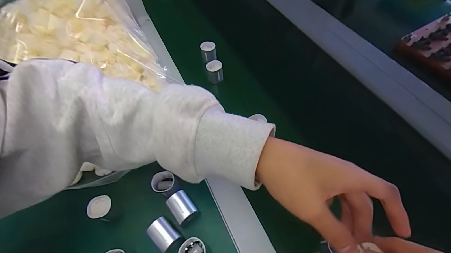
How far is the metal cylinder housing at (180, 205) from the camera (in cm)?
30.0
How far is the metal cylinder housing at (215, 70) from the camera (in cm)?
43.7
